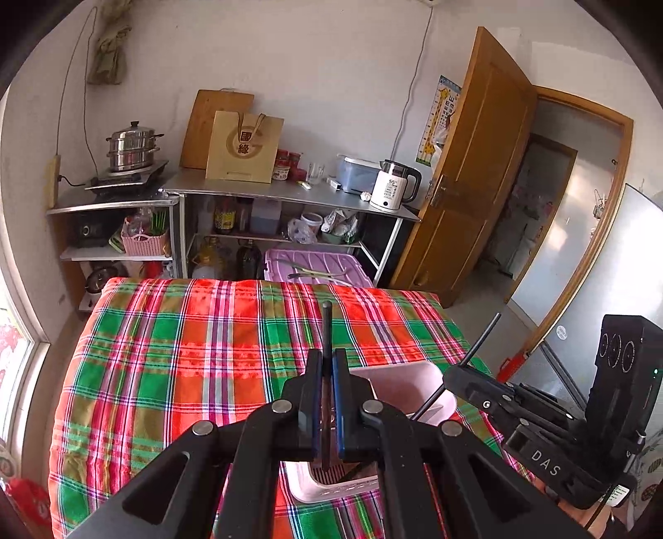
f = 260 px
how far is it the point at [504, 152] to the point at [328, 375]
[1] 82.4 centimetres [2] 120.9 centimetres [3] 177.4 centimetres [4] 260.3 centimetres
3
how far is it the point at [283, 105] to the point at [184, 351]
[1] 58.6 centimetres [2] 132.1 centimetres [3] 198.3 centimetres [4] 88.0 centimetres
2
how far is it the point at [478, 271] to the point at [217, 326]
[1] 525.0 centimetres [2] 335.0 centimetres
2
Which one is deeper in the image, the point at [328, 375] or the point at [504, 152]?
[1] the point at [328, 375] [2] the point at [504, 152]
2
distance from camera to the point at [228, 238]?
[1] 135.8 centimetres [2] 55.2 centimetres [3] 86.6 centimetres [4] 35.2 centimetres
1
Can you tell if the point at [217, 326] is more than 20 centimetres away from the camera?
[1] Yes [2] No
1
